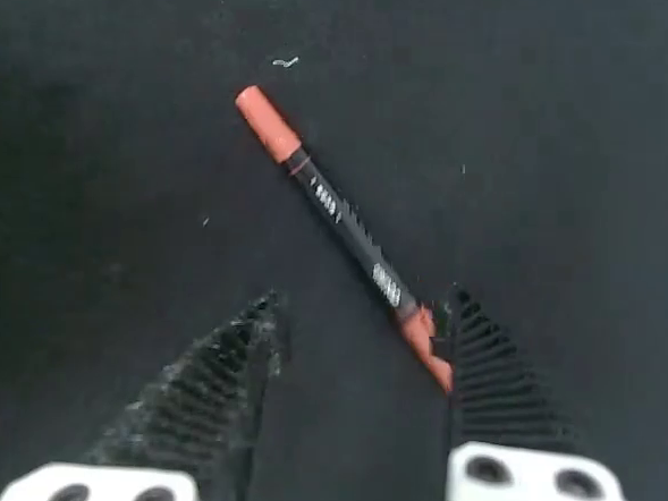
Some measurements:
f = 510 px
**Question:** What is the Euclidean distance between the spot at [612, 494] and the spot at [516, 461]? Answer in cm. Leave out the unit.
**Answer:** 1.3

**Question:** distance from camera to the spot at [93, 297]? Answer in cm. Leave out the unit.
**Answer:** 17.3

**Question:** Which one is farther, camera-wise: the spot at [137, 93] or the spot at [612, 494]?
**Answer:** spot at [137, 93]

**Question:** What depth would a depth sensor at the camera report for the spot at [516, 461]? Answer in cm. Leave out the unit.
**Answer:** 7.8

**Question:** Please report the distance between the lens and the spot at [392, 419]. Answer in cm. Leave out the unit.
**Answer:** 20.6

